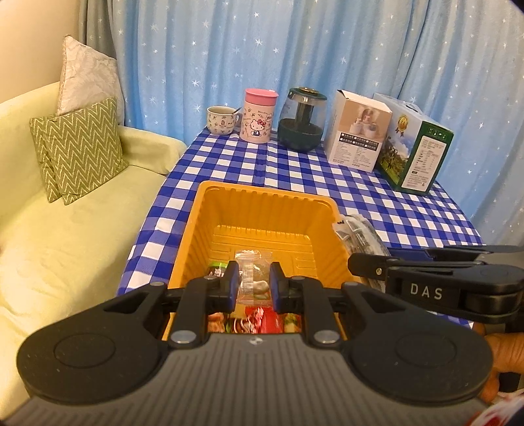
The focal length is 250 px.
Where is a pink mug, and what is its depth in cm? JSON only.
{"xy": [259, 105], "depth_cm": 60.6}
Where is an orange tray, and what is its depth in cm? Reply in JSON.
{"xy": [232, 218], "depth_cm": 38.9}
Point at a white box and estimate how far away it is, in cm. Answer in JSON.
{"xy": [359, 122], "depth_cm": 55.7}
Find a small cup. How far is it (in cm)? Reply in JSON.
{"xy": [222, 120], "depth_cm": 63.6}
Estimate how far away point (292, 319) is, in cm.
26.5
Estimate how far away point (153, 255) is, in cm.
32.8
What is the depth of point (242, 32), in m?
0.758
